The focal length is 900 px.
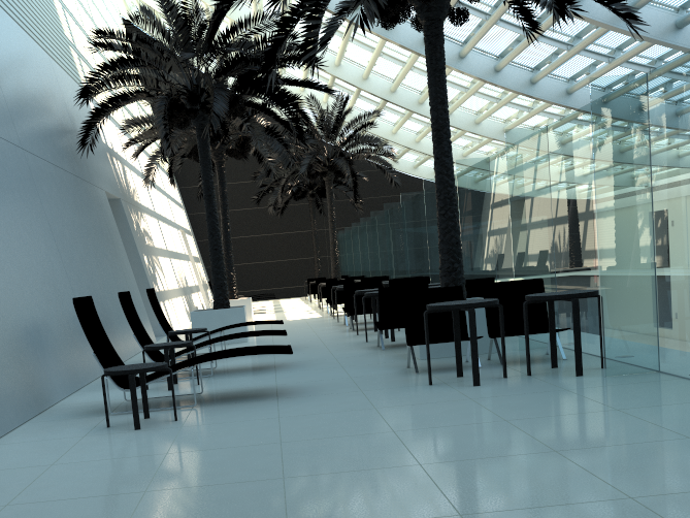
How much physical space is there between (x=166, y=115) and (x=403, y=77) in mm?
13283

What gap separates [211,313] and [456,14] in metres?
7.06

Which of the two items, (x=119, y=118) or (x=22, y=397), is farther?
(x=119, y=118)

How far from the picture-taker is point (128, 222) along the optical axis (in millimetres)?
20648

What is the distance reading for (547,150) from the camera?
438 inches

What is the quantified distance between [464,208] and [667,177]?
6.03 meters

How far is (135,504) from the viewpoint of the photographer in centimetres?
486

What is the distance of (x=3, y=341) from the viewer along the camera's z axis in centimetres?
865

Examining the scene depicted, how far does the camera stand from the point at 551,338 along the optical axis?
9161 mm

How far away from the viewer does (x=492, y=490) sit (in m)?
4.56

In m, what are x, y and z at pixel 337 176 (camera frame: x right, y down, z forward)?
(-0.26, -2.71, 31.04)

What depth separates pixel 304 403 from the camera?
26.7ft

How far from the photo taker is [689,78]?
24.6 ft

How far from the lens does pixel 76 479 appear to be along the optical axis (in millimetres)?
5646

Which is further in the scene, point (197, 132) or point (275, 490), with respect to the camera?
point (197, 132)

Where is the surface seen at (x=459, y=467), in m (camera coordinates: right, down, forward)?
(0.66, 1.20, 5.12)

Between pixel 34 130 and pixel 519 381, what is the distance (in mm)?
8750

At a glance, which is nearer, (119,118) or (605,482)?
(605,482)

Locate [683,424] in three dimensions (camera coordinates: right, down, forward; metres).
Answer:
(2.19, 1.08, 5.84)

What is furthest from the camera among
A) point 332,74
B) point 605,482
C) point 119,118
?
point 332,74

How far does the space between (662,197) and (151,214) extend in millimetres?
19854

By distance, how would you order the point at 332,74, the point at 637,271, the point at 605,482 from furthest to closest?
the point at 332,74 → the point at 637,271 → the point at 605,482

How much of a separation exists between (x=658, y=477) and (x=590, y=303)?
5.53 m
